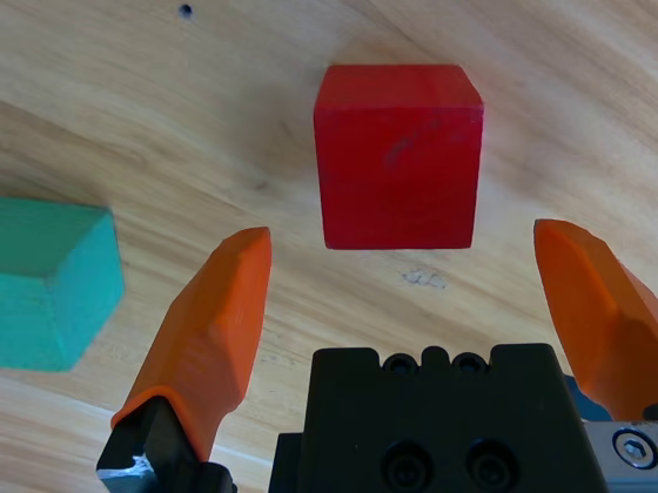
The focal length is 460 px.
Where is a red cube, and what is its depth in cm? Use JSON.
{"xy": [398, 154], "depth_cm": 11.1}
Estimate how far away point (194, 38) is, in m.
0.14
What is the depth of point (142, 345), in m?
0.20
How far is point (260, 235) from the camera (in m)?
0.13
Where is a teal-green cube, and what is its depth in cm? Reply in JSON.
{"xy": [47, 279], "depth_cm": 13.4}
